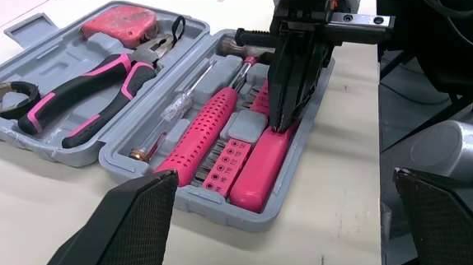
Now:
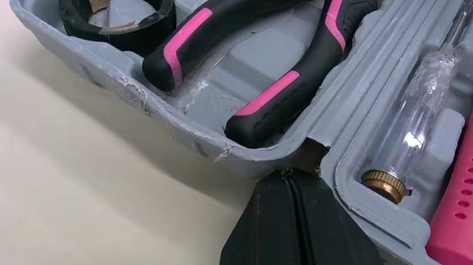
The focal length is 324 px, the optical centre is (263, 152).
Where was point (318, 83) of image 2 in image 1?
[111, 117]
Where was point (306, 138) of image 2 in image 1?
[96, 141]
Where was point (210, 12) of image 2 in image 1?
[54, 94]
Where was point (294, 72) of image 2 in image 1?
[98, 115]
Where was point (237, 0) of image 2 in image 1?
[71, 86]
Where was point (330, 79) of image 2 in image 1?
[116, 115]
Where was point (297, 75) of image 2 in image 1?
[99, 116]
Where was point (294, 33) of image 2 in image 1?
[107, 97]
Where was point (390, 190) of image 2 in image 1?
[138, 156]
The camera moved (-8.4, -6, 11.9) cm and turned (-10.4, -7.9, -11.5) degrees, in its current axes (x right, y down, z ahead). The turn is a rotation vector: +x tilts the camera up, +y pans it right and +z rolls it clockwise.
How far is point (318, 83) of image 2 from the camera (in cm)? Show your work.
Same point in image 1: (111, 117)
Lens distortion: small
Without the rotation = (111, 117) rotated by (10.4, 7.9, 11.5) degrees = (173, 34)
Shift in x = 173 - 318 = -145 px
Pixels from centre = 173 - 263 = -90 px
Depth = (focal length * move right - pixels from centre * move ahead) / shift = (324 * (-8.4) - (-90) * 11.9) / (-145) = (-2721.6 - (-1071)) / (-145) = -1650.6 / (-145) = 11.4 cm
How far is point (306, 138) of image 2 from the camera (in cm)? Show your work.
Same point in image 1: (96, 141)
Lens distortion: small
Without the rotation = (96, 141) rotated by (10.4, 7.9, 11.5) degrees = (156, 56)
Shift in x = 156 - 306 = -150 px
Pixels from centre = 156 - 263 = -107 px
Depth = (focal length * move right - pixels from centre * move ahead) / shift = (324 * (-8.4) - (-107) * 11.9) / (-150) = (-2721.6 - (-1273.3)) / (-150) = -1448.3 / (-150) = 9.7 cm
